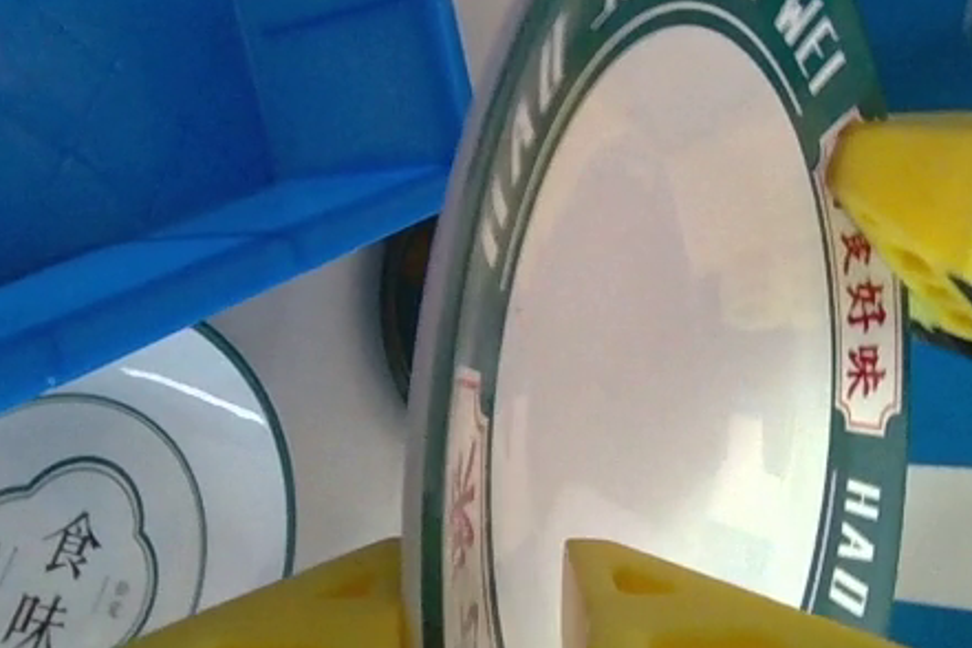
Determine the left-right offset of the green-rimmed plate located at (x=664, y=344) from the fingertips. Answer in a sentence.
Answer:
The side-to-side move that centers the gripper on the green-rimmed plate located at (x=664, y=344) is 2.9cm to the right.
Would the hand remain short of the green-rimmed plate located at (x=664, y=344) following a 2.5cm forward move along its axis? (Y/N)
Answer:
Y
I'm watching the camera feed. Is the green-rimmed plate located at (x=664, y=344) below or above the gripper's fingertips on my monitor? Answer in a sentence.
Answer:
The green-rimmed plate located at (x=664, y=344) appears above the gripper's fingertips in the image.
